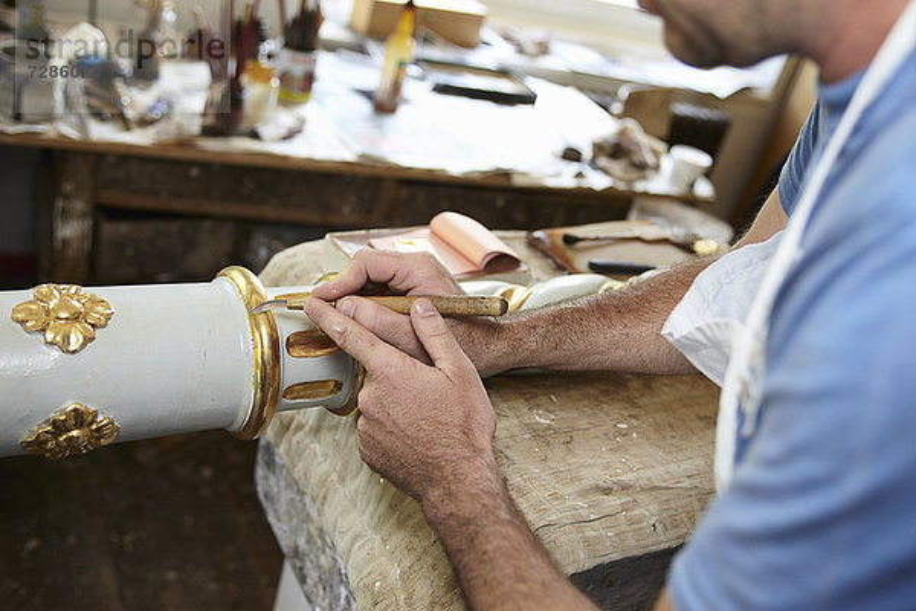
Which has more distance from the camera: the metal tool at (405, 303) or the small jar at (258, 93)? small jar
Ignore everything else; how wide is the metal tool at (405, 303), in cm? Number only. 1.1
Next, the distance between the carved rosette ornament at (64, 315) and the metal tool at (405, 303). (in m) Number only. 0.235
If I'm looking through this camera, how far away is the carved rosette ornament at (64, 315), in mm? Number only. 862
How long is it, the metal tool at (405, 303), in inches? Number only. 7.2
